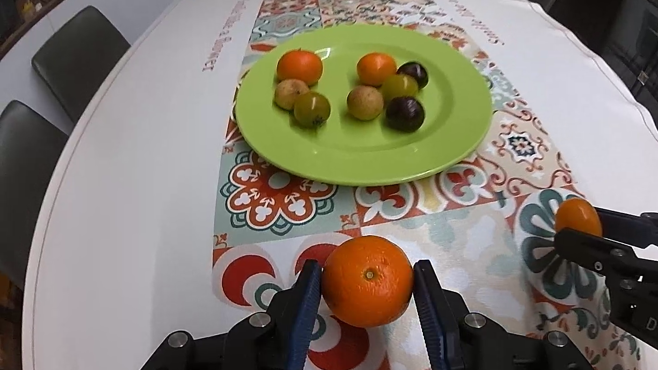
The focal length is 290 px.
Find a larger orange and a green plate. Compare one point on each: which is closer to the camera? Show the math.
Larger orange: pixel (369, 276), depth ≈ 10.5 cm
Green plate: pixel (348, 150), depth ≈ 20.0 cm
Comparison: 10.5 < 20.0
Answer: larger orange
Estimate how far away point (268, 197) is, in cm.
18.9
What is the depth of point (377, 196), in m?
0.190
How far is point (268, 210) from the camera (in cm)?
18.4
